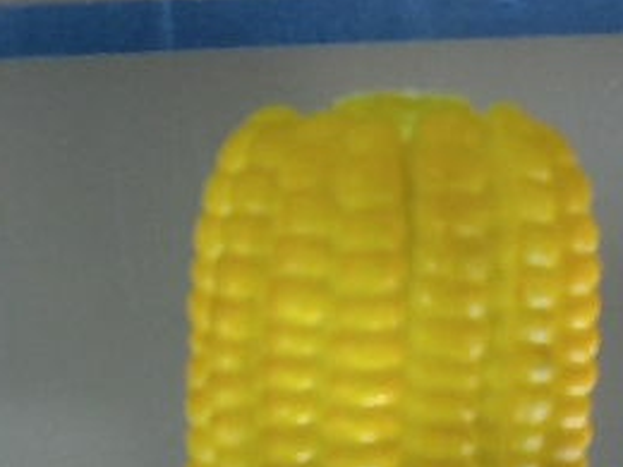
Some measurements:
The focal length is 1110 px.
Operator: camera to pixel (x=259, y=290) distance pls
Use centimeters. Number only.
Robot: 12.2
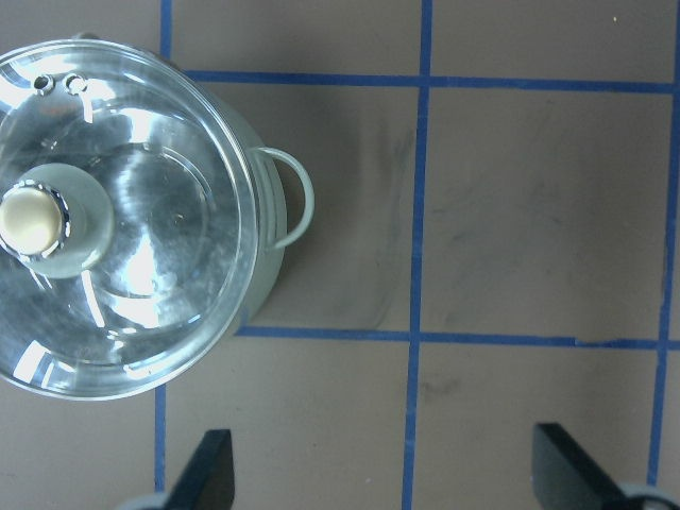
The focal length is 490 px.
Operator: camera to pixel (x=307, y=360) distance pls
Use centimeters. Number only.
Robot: 47.5
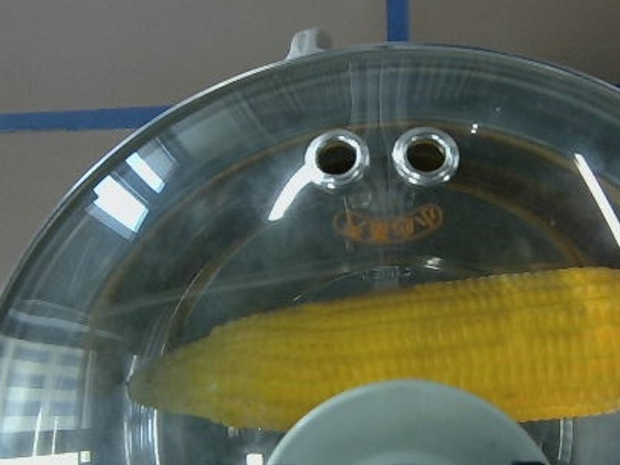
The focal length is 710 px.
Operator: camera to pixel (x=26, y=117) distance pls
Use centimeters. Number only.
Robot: 34.1
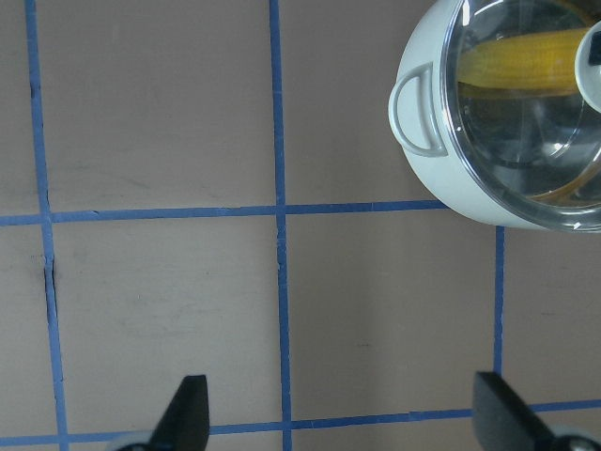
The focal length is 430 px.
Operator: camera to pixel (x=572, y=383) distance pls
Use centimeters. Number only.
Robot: 50.0
